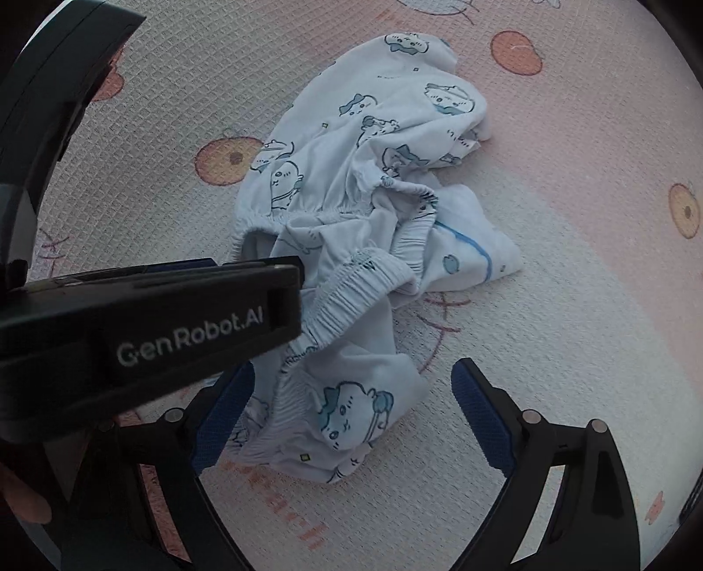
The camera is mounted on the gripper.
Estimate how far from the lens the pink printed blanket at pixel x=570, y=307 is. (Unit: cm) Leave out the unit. 13.6
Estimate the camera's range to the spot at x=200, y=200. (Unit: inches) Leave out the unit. 7.6
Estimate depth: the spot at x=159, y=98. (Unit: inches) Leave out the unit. 5.3
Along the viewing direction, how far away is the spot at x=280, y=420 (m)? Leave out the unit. 0.095
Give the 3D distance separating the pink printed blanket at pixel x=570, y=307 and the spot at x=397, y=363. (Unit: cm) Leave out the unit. 13.7
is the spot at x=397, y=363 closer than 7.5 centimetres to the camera Nope
